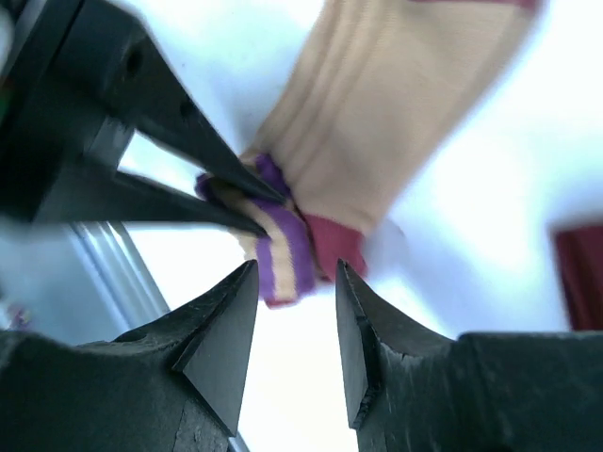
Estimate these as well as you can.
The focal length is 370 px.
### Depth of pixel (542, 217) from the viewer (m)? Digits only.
0.151

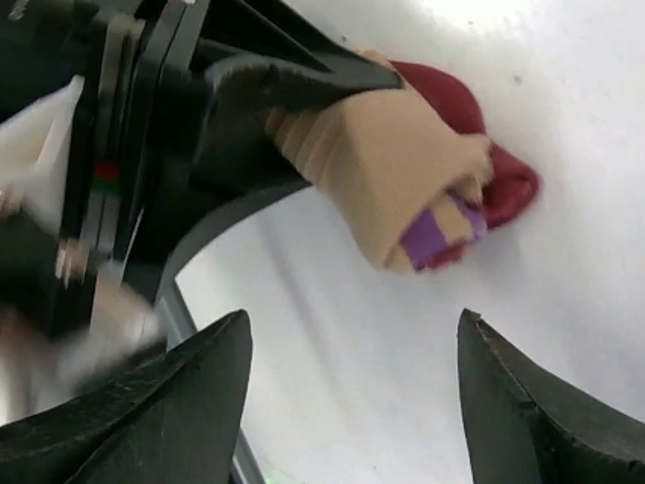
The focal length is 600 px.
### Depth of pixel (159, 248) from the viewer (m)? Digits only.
0.176

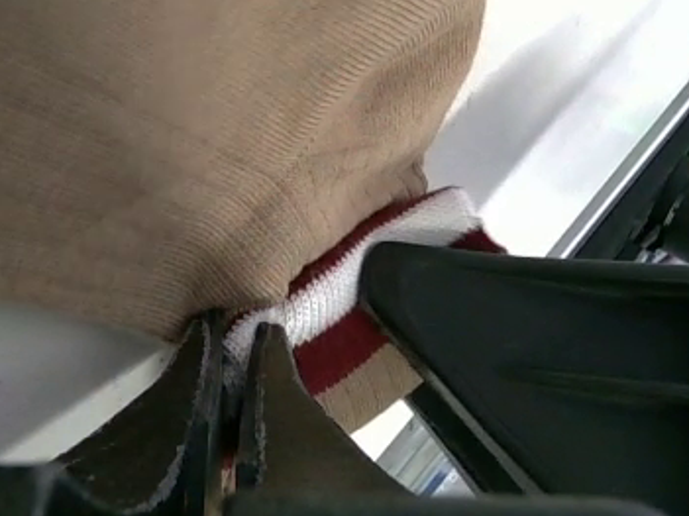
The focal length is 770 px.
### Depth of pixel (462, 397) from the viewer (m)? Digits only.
0.154

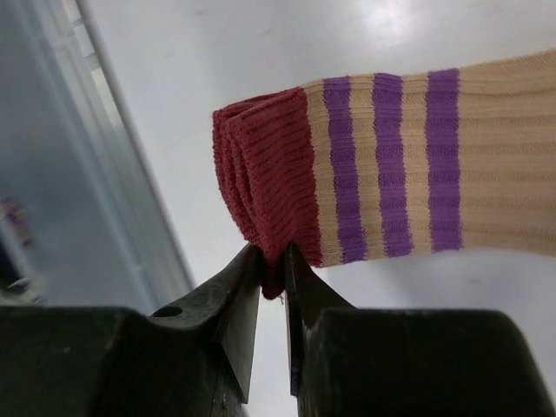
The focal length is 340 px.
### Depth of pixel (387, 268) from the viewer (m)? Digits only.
0.191

